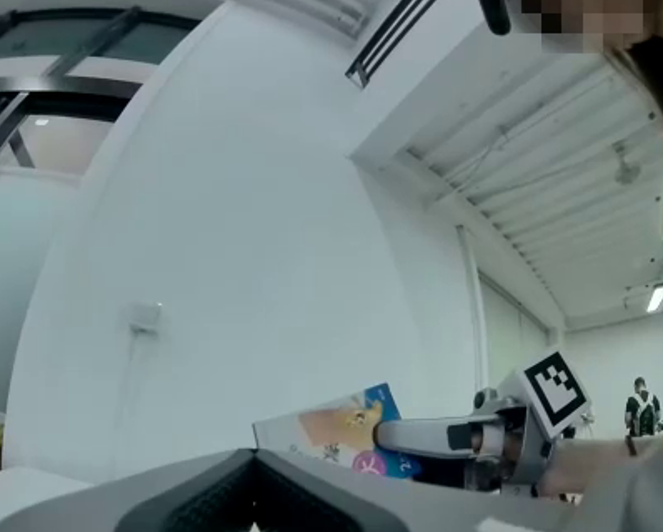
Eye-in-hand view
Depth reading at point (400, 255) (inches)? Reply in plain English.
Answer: 56.9 inches or so.
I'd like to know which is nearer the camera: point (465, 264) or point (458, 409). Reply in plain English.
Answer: Closer: point (458, 409)
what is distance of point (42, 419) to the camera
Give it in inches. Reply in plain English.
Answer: 11.7 inches, roughly.
